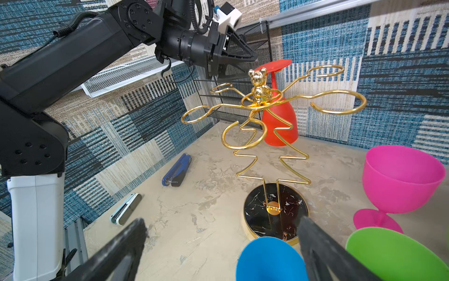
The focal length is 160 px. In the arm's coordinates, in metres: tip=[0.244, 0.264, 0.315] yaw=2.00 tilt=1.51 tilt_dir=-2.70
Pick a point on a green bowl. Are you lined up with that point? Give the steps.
Green bowl: at (398, 259)
Going straight down, the gripper lands: below the image
Offset right in the image: about 0.171 m
Offset up in the image: about 0.034 m
Image right, in the arm's axes = (cos(yaw), sin(yaw)) = (cos(2.00), sin(2.00)) = (-0.416, 0.909)
Image up, in the arm's axes = (-sin(yaw), cos(yaw)) = (-0.909, -0.416)
Move = offset right * image right + offset up * image up = 0.171 * (-0.416, 0.909) + 0.034 * (-0.909, -0.416) = (-0.102, 0.141) m
Target = tip + move = (0.244, 0.264) + (-0.102, 0.141) = (0.142, 0.405) m
Distance to move = sqrt((-0.102)^2 + 0.141^2) = 0.174 m
Lined up (within 0.02 m)? 0.174 >= 0.02, so no
